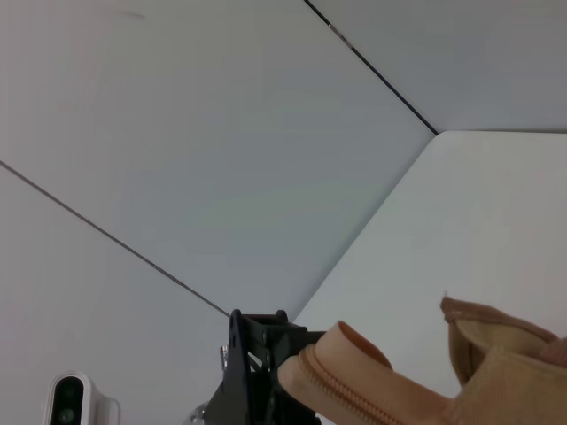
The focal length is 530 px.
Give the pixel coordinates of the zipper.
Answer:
(354, 395)

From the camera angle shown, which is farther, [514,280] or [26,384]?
[26,384]

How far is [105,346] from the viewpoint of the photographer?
717mm

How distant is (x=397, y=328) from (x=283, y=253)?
0.761 ft

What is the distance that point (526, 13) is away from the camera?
0.477 meters

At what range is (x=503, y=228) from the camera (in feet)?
1.850

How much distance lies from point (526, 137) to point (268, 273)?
0.381 meters

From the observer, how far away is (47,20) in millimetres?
631

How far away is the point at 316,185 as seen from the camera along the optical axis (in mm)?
776

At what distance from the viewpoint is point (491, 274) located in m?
0.536

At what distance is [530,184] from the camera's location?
57.6 cm

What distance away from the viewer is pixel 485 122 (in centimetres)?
69.3

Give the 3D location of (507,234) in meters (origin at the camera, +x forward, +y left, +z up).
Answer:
(0.556, -0.224, -0.021)

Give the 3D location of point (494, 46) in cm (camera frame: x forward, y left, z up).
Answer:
(54.7, -20.7, 16.9)

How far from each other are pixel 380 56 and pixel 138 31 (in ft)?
1.034

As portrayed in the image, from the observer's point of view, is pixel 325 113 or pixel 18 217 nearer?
pixel 18 217

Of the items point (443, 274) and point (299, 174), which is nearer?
point (443, 274)

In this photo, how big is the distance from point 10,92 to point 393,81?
49.4cm
